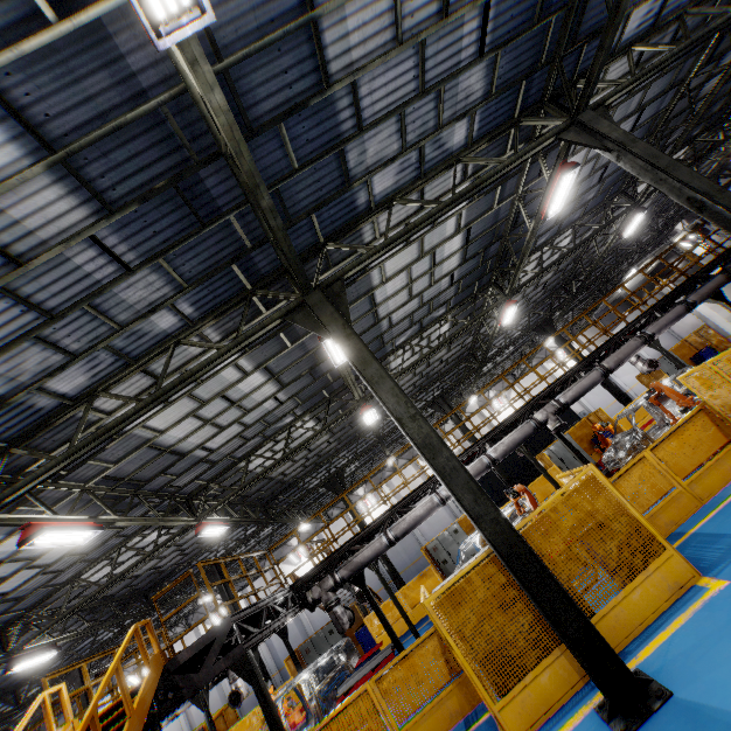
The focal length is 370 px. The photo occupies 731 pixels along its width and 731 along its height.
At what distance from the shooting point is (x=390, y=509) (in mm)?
12225

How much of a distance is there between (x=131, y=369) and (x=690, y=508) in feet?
40.7

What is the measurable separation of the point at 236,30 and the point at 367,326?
8651 mm

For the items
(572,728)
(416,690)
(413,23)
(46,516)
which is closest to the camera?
(572,728)

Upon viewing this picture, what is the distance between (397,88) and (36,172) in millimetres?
5699

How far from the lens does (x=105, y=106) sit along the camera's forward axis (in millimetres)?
4625

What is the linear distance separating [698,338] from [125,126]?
92.1 feet

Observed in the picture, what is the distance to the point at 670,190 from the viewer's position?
307 inches

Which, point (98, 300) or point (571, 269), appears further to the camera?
point (571, 269)

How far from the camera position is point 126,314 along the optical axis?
696 cm

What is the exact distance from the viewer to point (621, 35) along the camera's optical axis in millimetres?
9132

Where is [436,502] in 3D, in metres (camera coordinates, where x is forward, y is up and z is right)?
(11.60, -4.29, 2.21)

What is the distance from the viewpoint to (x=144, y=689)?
7.20m

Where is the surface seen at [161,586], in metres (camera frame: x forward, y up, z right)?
(21.66, -12.82, -11.77)

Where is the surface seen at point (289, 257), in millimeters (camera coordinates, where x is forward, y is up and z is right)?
(6625, 1903, -1344)

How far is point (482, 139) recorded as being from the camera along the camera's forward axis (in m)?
8.99

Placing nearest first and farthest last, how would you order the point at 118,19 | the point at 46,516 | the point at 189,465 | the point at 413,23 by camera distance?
the point at 118,19 < the point at 413,23 < the point at 46,516 < the point at 189,465

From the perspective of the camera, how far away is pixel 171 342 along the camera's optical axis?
790cm

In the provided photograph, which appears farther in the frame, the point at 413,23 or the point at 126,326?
the point at 126,326

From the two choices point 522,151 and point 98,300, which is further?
point 522,151

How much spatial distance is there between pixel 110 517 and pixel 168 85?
406 inches

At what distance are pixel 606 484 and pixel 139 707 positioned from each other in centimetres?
952

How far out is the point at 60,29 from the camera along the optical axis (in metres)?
3.92
